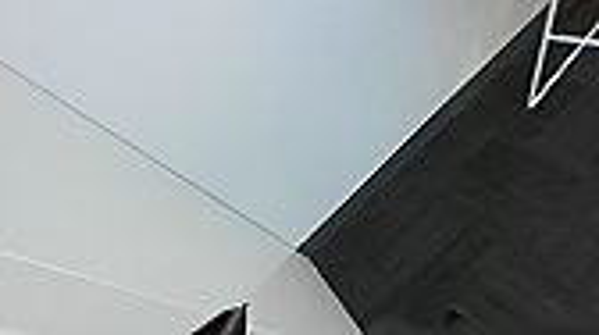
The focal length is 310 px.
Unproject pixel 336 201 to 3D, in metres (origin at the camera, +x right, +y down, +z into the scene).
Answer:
(0.194, 0.131, 1.319)

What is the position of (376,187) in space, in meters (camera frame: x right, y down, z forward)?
(0.374, 0.074, 1.368)

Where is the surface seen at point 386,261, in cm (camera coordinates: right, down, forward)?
(36.5, 34.9, 118.3)

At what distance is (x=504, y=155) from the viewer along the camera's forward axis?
113.1 cm

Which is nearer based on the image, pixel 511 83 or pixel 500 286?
pixel 500 286

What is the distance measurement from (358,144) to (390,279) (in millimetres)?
521

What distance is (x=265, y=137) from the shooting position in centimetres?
104.3

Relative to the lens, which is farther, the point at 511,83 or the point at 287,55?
the point at 511,83

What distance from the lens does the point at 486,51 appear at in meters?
1.287

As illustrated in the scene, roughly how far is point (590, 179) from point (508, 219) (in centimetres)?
24.9

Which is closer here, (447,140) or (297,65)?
(297,65)

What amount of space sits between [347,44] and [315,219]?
27.20 inches

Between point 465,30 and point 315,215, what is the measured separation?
0.933 m

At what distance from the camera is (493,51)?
1302 millimetres

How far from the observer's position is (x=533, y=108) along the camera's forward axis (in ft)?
3.807

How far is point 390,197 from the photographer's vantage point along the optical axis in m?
1.323

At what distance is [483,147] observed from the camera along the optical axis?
3.924ft

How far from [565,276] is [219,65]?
113.2 cm

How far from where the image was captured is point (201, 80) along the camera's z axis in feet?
2.900

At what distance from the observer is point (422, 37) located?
1.127 m

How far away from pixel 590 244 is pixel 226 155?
3.561 feet
